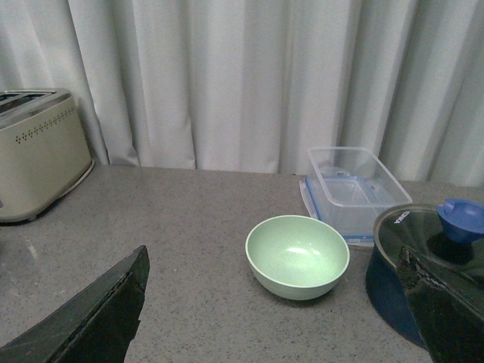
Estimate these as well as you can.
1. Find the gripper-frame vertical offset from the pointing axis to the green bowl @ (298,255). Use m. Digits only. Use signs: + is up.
-0.240
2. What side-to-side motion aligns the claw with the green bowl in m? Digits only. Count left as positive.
-0.073
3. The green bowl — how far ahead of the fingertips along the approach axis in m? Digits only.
0.255
